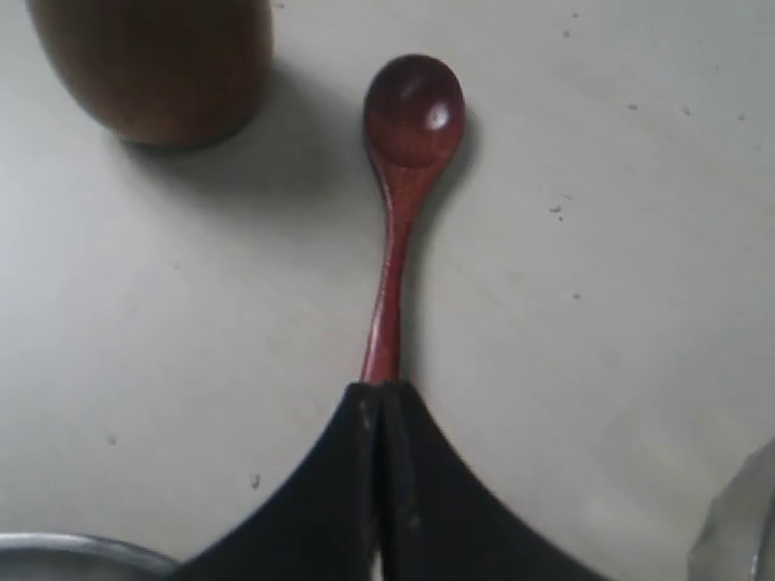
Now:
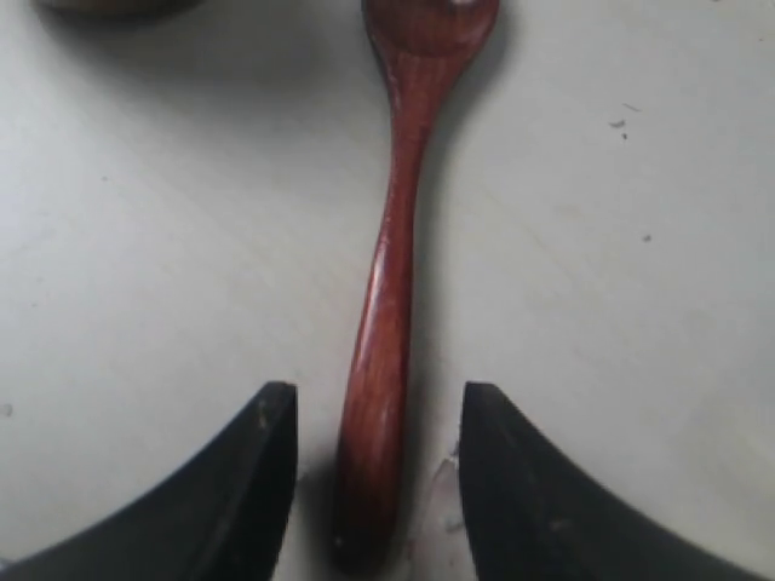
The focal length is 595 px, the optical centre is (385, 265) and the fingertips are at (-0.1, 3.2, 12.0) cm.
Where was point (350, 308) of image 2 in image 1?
[355, 357]
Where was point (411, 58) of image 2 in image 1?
[398, 170]
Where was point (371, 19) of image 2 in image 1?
[369, 143]
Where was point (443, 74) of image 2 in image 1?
[423, 181]
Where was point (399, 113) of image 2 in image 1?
[390, 212]
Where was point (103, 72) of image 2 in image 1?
[173, 187]
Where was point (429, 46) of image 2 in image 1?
[412, 160]
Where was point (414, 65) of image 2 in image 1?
[401, 175]
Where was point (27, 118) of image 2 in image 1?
[118, 223]
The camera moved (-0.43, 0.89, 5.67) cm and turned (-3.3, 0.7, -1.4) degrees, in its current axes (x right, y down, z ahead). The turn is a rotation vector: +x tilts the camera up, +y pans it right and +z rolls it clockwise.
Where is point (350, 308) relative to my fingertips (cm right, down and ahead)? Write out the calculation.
In image 1: (355, 357)
Lens distortion: small, but the shift is too small to rely on once the turn is undone
Depth ≈ 14.8 cm
Right of the camera = (x - centre x) * depth / focal length = (350 - 385) * 14.8 / 595 = -0.9 cm
Down from the camera = (y - centre y) * depth / focal length = (308 - 265) * 14.8 / 595 = 1.1 cm
From the fingertips = (right, down, depth) - fingertips = (-0.9, 1.1, 14.8) - (-0.1, 3.2, 12.0) = (-0.8, -2.1, 2.8) cm
Would closing now pinch that exact spot? no
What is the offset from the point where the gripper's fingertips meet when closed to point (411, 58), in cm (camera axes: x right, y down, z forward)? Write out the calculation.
In image 1: (398, 170)
Lens distortion: small
Without the rotation = (398, 170) rotated by (3.3, -0.7, 1.4) degrees = (394, 135)
Shift in y = 135 - 58 = 77 px
Pixels from centre = 135 - 265 = -130 px
Depth = (focal length * move down - pixels from centre * move ahead) / shift = (595 * 0.89 - (-130) * 5.67) / 77 = (529.55 - (-737.1)) / 77 = 1266.65 / 77 = 16.5 cm
Right of the camera = (x - centre x) * depth / focal length = (411 - 385) * 16.5 / 595 = 0.7 cm
Down from the camera = (y - centre y) * depth / focal length = (58 - 265) * 16.5 / 595 = -5.7 cm
From the fingertips = (right, down, depth) - fingertips = (0.7, -5.7, 16.5) - (-0.1, 3.2, 12.0) = (0.8, -8.9, 4.5) cm
Would closing now pinch that exact spot? no
